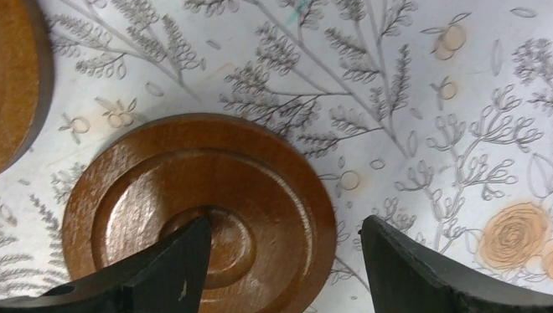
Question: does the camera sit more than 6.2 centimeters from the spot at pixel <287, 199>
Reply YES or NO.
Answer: YES

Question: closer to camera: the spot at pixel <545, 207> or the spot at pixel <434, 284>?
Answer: The spot at pixel <434, 284>

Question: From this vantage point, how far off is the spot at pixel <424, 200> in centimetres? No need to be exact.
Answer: 16 centimeters

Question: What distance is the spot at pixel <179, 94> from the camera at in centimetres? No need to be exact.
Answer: 14 centimeters

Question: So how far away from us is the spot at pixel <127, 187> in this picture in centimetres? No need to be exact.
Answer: 14 centimeters

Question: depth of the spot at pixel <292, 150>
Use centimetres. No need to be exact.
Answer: 14 centimeters

